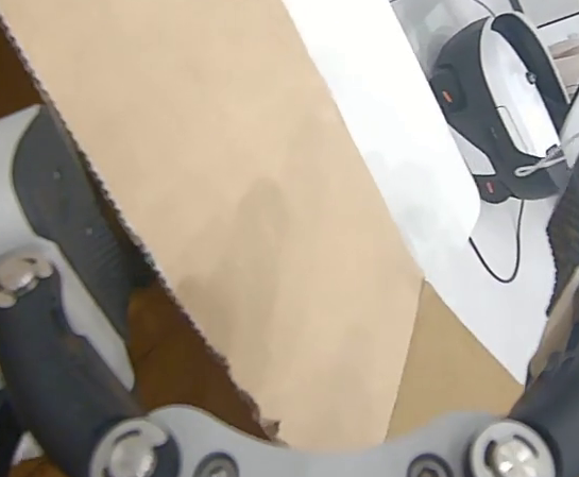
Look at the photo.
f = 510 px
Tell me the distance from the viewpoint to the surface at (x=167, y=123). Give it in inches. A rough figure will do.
6 inches, roughly.
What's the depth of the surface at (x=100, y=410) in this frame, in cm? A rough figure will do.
Approximately 7 centimetres.
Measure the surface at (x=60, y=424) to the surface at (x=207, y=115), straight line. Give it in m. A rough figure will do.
My estimate is 0.12 metres.
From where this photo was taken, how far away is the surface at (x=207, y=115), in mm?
Roughly 167 millimetres from the viewpoint.
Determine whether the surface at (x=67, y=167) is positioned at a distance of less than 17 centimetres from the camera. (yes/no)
yes
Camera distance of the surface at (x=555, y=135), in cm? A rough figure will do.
Looks like 178 centimetres.
